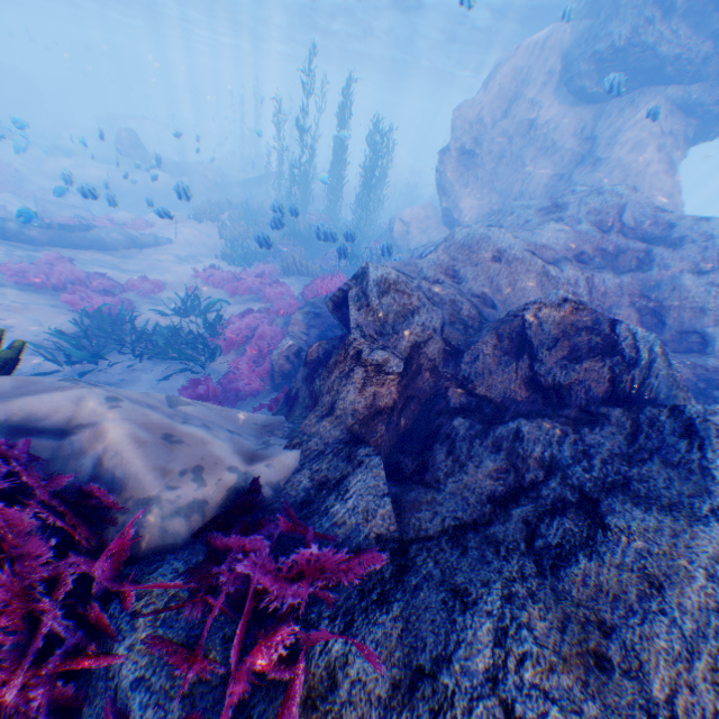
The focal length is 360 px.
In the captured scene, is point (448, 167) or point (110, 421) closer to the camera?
point (110, 421)

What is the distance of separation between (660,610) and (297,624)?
2.22 meters

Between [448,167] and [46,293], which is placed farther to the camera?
[448,167]

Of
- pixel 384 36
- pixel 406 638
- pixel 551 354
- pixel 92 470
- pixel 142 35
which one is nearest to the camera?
pixel 406 638

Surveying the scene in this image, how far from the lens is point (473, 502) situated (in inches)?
129

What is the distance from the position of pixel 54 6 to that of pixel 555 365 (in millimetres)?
67796

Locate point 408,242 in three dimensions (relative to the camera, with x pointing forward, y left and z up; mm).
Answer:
(17609, -2394, 5751)

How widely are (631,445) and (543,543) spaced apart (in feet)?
4.59

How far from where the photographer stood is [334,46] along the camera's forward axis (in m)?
34.7

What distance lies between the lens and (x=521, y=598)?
2252 mm

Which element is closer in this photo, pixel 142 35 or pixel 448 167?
pixel 448 167

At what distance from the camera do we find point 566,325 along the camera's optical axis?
4543 mm

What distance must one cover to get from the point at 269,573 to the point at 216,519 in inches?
29.7

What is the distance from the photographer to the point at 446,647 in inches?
80.7

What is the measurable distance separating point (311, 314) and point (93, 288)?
666cm

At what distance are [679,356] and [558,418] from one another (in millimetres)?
4963

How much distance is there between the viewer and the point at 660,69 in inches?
477

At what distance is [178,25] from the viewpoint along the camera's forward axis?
128ft

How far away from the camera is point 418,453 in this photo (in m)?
4.30

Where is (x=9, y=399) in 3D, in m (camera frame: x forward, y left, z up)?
(2.88, 2.80, -0.32)

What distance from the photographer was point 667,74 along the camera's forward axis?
12.1 meters

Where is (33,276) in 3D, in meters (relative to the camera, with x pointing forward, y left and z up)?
(10.13, 9.20, 2.33)

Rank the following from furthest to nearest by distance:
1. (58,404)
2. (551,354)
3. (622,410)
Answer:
(551,354) → (622,410) → (58,404)
